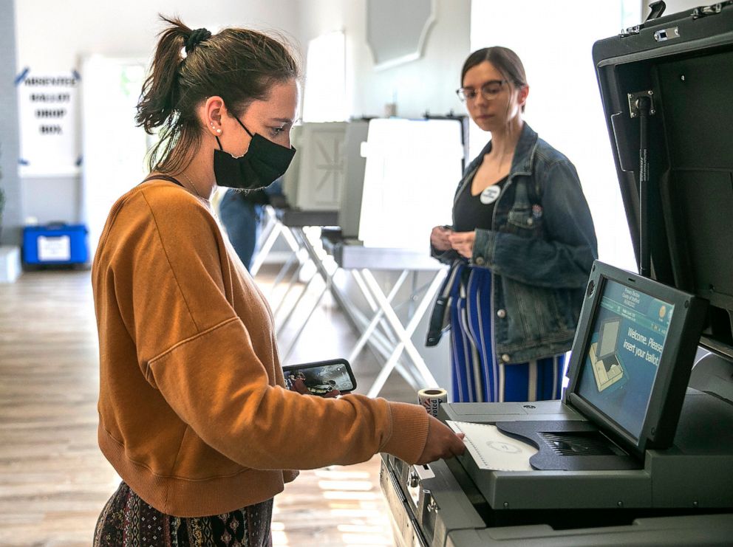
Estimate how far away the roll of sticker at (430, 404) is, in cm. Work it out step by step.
Edges: (417, 400), (447, 400)
Actual span ≈ 4.5 cm
Apparent span = 447 - 417 = 30 px
Focal length ≈ 860 px
Distance from the camera = focal length · actual span / apparent span = 860 · 4.5 / 30 = 129.0 cm
